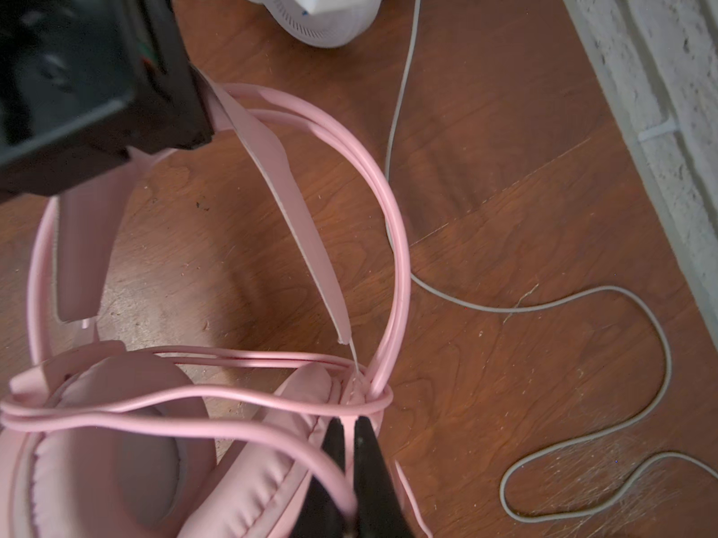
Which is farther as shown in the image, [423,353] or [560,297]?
[560,297]

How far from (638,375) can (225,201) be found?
0.446m

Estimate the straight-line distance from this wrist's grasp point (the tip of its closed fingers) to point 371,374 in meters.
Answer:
0.054

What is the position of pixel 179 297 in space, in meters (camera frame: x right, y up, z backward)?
(-0.152, -0.022, -0.251)

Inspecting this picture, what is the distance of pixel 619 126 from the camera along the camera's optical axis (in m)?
0.329

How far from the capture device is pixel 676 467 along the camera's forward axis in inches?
13.45

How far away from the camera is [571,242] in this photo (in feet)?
1.038

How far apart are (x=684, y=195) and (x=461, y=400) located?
32.5 cm

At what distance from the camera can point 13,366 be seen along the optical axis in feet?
0.755

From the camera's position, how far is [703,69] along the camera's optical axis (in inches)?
11.23

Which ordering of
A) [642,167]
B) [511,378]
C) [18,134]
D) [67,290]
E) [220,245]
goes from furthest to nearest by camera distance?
[642,167]
[511,378]
[220,245]
[67,290]
[18,134]

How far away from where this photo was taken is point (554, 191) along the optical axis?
1.026 feet

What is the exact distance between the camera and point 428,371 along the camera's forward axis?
0.955 feet

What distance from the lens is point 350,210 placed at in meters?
0.275

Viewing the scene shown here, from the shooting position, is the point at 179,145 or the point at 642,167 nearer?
the point at 179,145

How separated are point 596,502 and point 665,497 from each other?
8.3 centimetres

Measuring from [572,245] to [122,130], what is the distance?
1.211 feet

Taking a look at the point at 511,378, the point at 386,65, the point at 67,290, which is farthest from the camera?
the point at 511,378

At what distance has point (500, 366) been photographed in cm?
30.4

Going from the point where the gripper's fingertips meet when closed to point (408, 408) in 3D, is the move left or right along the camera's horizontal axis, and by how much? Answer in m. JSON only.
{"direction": "right", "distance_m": 0.050}

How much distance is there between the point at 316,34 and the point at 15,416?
0.281m

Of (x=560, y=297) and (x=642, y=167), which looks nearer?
(x=560, y=297)

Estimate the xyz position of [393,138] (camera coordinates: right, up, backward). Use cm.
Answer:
(3.1, 11.4, -28.1)

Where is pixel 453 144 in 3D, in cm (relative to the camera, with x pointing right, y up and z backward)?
(8.9, 11.2, -29.2)

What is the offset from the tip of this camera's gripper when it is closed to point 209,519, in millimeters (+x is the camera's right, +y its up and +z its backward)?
(-52, -41, -20)

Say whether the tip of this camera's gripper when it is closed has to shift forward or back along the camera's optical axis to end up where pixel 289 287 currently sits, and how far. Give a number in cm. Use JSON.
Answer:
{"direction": "forward", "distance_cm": 17.1}

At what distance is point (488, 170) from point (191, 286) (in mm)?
291
